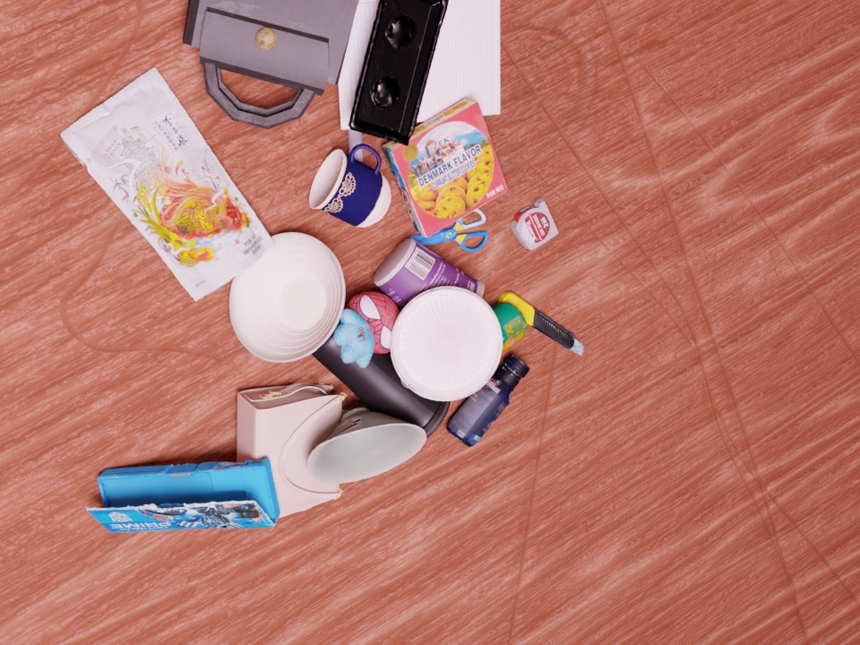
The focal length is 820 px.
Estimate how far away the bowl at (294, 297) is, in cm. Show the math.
Edges: (287, 231), (286, 362)
Actual size across the line of sight ≈ 17.7 cm
Size in pixels = sqrt((287 - 286)^2 + (362 - 231)^2) = 131 px
Distance = focal length * actual size / size in pixels = 820 * 17.7 / 131 = 110.8 cm
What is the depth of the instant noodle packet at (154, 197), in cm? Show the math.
Edges: (106, 99), (233, 278)
Actual size across the line of sight ≈ 28.0 cm
Size in pixels = sqrt((233 - 106)^2 + (278 - 99)^2) = 219 px
Distance = focal length * actual size / size in pixels = 820 * 28.0 / 219 = 104.8 cm
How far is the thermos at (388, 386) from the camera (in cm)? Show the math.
Edges: (328, 338), (436, 428)
Actual size across the line of sight ≈ 20.5 cm
Size in pixels = sqrt((436 - 328)^2 + (428 - 338)^2) = 141 px
Distance = focal length * actual size / size in pixels = 820 * 20.5 / 141 = 119.2 cm
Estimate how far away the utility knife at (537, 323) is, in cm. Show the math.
Edges: (500, 294), (583, 353)
Actual size across the line of sight ≈ 16.1 cm
Size in pixels = sqrt((583 - 500)^2 + (353 - 294)^2) = 102 px
Distance = focal length * actual size / size in pixels = 820 * 16.1 / 102 = 129.4 cm
